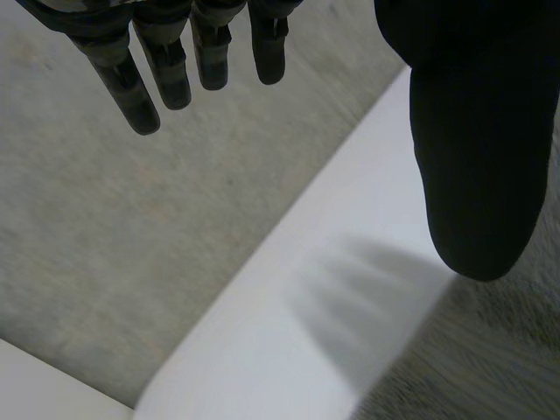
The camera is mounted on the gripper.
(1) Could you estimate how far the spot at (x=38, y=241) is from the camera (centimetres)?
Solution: 46.4 centimetres
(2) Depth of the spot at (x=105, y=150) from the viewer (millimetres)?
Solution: 471 millimetres
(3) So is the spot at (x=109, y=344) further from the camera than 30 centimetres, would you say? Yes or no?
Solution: yes
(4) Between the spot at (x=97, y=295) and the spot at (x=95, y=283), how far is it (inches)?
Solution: 0.7 inches
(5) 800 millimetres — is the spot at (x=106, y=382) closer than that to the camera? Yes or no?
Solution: yes
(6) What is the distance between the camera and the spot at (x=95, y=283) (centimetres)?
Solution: 48.9 centimetres
